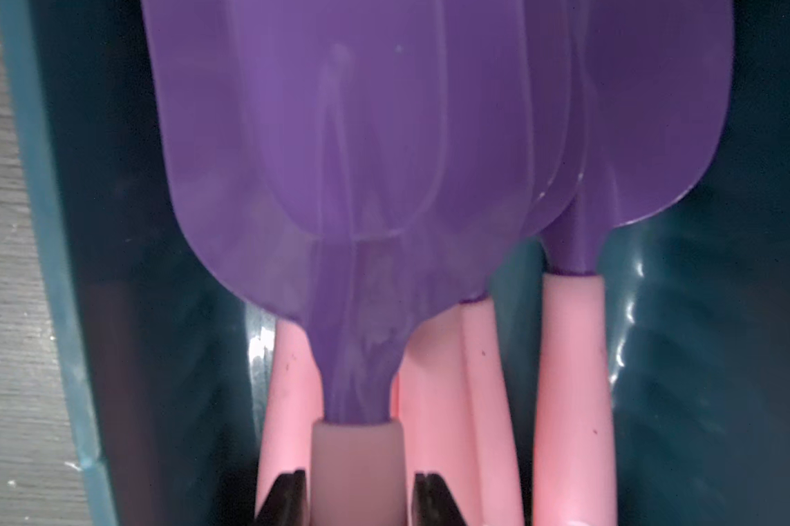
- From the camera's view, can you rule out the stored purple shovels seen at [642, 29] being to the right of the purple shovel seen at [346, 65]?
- No.
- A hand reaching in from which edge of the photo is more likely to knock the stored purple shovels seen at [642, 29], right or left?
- Right.
